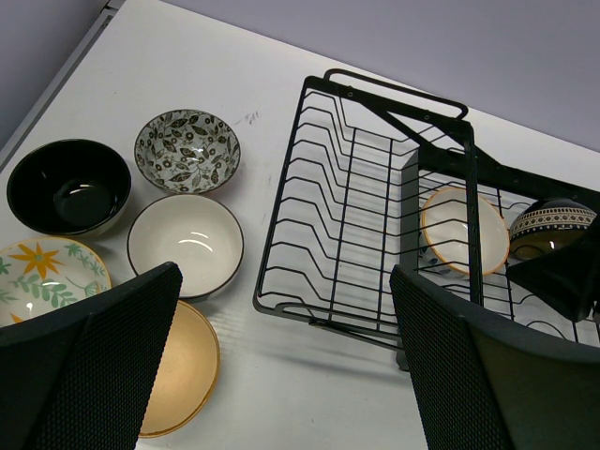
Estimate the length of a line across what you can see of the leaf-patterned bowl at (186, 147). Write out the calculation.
Physical size ≈ 11.8 cm
Edges: (135, 151), (239, 151)
Size in the image = 239 − 135 = 104 px
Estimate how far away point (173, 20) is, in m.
0.585
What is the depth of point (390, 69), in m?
0.602
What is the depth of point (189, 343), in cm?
36.8
